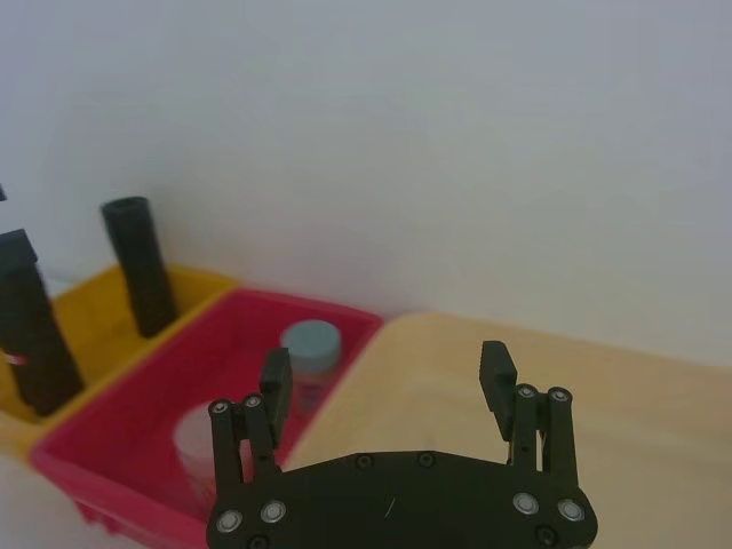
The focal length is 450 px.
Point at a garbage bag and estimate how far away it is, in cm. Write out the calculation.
Position in the image: (138, 267)
Edge pixels: (121, 272), (162, 259)
Apparent size = sqrt((162 - 121)^2 + (272 - 259)^2) = 43 px
Physical size ≈ 4.5 cm
Distance = focal length * physical size / apparent size = 450 * 4.5 / 43 = 47.1 cm
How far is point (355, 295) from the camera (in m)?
0.466
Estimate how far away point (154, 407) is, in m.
0.402
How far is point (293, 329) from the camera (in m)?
0.399
